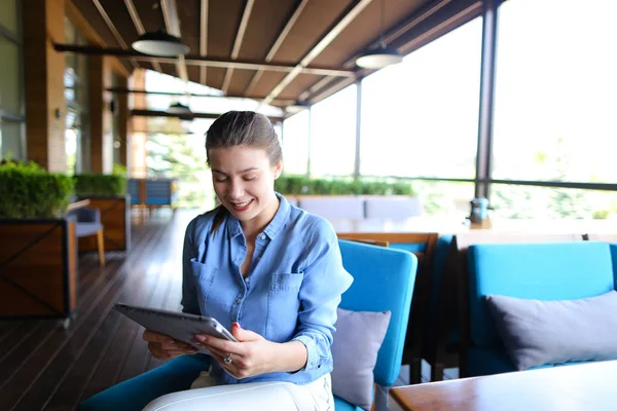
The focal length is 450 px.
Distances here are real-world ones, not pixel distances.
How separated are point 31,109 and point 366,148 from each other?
6095 millimetres

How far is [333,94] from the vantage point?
11.5m

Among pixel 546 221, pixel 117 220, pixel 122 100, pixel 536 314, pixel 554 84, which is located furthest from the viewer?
pixel 122 100

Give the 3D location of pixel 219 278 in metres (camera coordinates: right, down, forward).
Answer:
(-0.25, 0.21, 1.28)

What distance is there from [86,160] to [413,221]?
8683 millimetres

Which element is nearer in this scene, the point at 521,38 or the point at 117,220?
the point at 521,38

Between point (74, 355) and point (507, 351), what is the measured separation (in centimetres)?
261

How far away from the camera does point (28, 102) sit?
6645 millimetres

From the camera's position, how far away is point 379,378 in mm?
1645

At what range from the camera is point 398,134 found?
8227mm

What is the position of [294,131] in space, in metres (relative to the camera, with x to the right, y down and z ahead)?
(-0.46, -2.49, 15.10)

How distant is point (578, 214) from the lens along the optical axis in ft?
14.1

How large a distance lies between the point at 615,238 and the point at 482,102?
358cm

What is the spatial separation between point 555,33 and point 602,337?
3.94 metres

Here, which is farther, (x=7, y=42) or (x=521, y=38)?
(x=7, y=42)

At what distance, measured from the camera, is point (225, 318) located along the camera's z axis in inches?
49.5

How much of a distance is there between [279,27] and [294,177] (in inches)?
119

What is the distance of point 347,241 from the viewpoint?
183cm

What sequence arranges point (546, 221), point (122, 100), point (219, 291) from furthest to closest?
1. point (122, 100)
2. point (546, 221)
3. point (219, 291)

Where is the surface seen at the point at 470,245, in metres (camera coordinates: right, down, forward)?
(0.72, 0.18, 2.01)

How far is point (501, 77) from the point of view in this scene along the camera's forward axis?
5379 mm

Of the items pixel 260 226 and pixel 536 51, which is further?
pixel 536 51

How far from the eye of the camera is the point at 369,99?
9414mm
